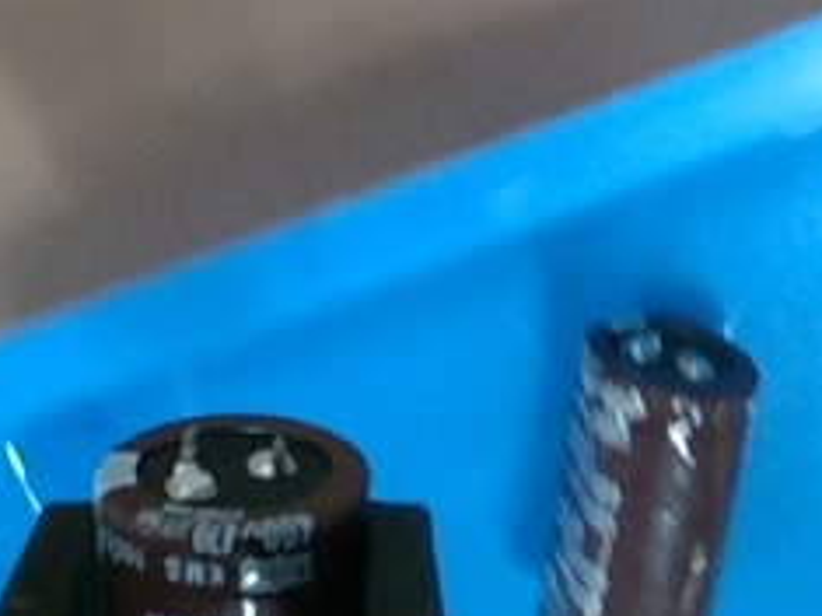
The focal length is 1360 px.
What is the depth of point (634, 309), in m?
0.241
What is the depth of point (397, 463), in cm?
25.8
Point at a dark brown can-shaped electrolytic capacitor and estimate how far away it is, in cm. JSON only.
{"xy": [666, 400], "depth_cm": 21.4}
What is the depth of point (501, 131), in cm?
24.0
